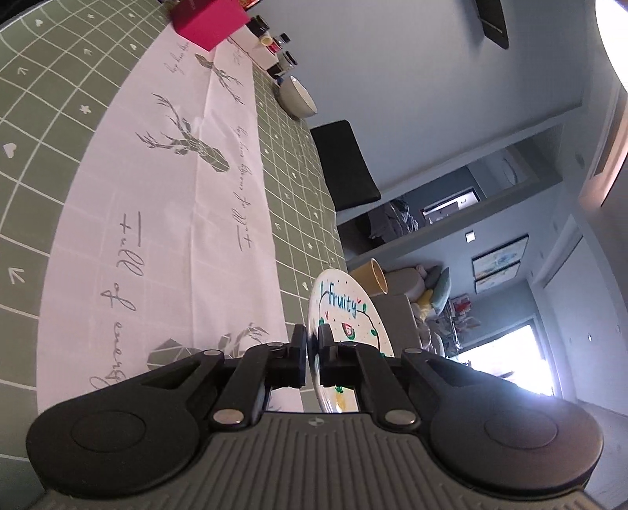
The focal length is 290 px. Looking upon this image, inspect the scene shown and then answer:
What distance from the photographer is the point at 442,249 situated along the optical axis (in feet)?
8.798

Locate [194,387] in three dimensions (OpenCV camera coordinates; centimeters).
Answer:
(-3.3, 3.4, 7.0)

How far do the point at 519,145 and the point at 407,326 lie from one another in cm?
217.1

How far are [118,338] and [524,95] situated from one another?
5.946 ft

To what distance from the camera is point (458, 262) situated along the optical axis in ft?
10.019

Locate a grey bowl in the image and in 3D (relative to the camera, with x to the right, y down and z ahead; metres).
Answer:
(298,98), at (-0.046, -0.473, 0.759)

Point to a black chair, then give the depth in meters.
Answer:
[345, 165], 0.875 meters

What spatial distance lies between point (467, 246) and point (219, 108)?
2902 millimetres

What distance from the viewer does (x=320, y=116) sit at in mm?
1139

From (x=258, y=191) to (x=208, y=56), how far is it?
367mm

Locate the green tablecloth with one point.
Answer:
(35, 130)

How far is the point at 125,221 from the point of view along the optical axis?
0.739 feet

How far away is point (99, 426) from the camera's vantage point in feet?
0.147

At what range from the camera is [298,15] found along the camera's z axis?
28.27 inches

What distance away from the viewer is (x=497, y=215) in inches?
91.50

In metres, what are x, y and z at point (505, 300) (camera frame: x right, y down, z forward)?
(3.217, 0.660, 4.166)

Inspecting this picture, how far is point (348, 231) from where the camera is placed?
11.601ft

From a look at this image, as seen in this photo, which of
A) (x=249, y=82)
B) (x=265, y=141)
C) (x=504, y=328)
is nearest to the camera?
(x=265, y=141)

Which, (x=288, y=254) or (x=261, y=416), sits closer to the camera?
(x=261, y=416)

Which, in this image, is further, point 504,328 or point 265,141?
point 504,328
